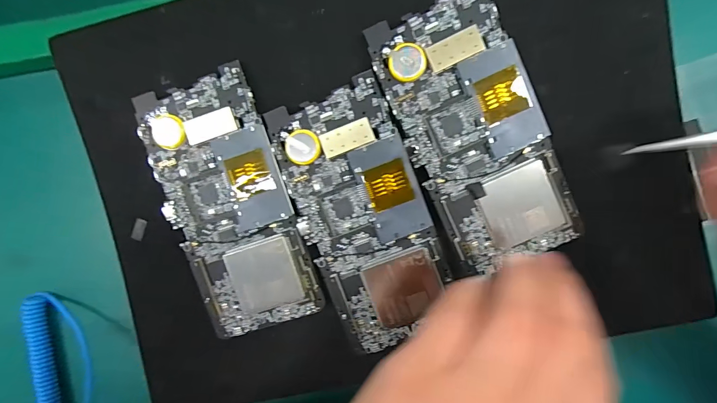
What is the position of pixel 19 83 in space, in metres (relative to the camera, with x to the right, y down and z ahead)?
(-0.314, -0.109, 0.322)

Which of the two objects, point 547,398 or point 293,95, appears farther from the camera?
point 293,95

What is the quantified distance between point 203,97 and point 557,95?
21.1cm

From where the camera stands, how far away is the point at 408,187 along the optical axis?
0.659ft

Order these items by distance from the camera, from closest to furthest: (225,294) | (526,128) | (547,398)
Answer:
(547,398) < (526,128) < (225,294)

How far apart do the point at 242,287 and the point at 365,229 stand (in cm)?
8.4

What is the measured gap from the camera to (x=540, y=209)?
198mm

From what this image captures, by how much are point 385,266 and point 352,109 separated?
3.70 inches

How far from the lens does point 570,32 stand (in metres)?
0.202

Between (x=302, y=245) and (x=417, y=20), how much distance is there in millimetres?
144

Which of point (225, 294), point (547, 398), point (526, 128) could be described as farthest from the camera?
point (225, 294)

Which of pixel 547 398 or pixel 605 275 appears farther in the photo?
pixel 605 275

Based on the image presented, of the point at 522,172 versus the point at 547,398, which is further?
the point at 522,172

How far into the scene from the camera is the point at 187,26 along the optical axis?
0.208 meters

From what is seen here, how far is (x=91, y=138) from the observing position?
0.217 m

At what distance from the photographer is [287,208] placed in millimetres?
208

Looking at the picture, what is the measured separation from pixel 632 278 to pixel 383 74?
0.614ft

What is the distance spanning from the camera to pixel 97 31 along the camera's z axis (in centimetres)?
19.4

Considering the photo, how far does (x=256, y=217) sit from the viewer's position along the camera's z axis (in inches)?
8.20

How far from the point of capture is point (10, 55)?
0.291 meters

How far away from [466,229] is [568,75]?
0.363 ft

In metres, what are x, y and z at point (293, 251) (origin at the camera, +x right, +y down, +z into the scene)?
(-0.039, 0.030, 0.209)

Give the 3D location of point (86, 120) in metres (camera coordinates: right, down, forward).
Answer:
(-0.167, -0.050, 0.214)
